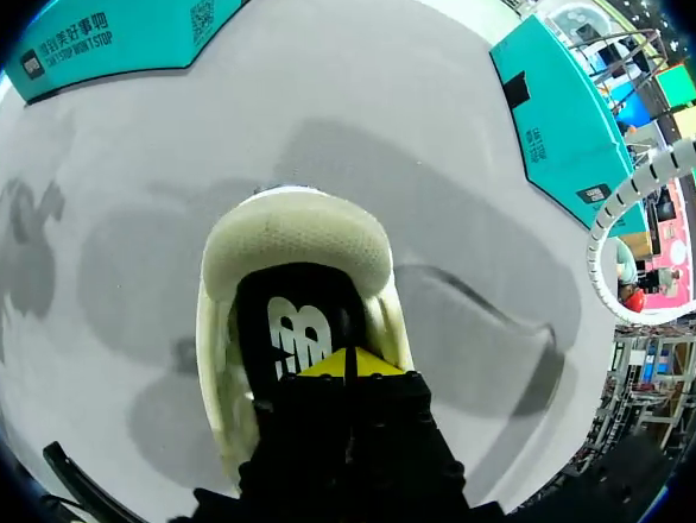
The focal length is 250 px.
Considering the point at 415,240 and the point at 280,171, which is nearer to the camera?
the point at 280,171

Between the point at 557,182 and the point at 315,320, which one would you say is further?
the point at 557,182

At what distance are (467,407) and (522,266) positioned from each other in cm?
16.0

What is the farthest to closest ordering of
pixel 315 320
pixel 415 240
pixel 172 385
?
pixel 415 240
pixel 172 385
pixel 315 320

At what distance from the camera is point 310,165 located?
170 millimetres

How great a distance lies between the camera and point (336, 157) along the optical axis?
177 millimetres

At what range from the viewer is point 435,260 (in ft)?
0.64

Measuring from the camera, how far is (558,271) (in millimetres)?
262

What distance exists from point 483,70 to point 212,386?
47.0 cm

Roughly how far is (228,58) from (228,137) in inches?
3.85

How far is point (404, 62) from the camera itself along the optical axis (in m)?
0.21

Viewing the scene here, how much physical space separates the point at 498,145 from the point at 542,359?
27.9 centimetres

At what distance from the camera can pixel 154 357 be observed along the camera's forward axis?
0.12m

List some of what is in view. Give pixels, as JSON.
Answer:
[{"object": "dark insole", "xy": [292, 329]}, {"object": "shoe", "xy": [299, 240]}]

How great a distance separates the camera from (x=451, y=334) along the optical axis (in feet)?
0.63

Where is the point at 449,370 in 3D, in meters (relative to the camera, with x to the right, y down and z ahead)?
(0.087, 0.094, 0.190)

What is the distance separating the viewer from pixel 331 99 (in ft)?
0.59

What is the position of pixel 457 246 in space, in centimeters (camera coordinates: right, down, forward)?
(9.5, -1.3, 20.3)
